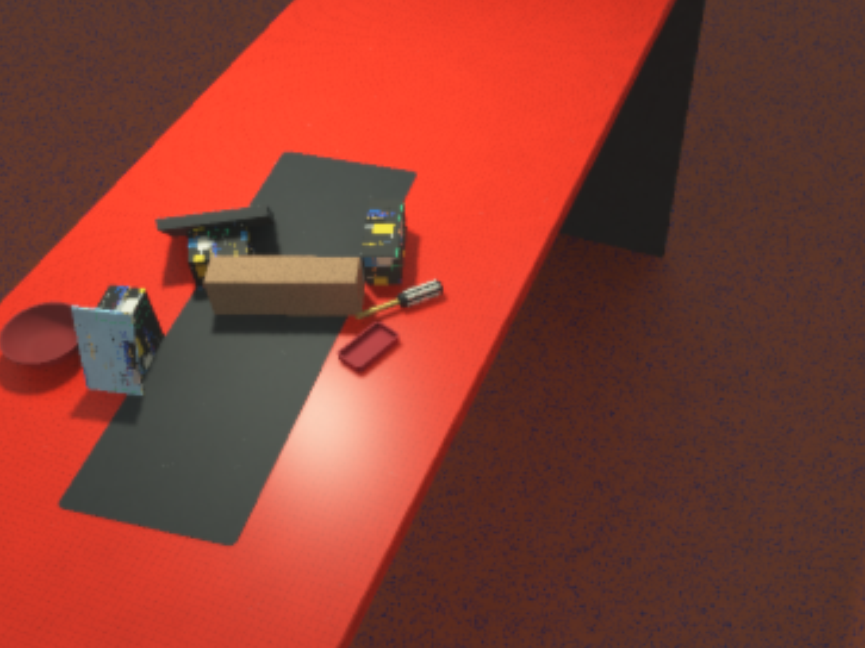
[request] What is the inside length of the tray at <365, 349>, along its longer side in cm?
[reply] 6.6
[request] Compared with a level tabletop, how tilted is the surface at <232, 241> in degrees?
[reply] 1
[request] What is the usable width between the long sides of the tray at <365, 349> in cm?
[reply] 3.3
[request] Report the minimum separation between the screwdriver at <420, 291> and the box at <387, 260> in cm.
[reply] 2.3
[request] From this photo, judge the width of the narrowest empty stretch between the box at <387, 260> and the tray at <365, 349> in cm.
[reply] 7.1
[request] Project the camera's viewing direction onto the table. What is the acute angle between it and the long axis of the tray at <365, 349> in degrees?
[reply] 46
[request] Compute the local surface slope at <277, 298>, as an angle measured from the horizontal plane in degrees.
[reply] 90
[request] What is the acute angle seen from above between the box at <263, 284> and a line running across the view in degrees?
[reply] 3
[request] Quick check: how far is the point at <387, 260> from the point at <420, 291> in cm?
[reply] 5.6
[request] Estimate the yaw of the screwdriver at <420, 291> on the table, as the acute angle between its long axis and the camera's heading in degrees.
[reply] 68
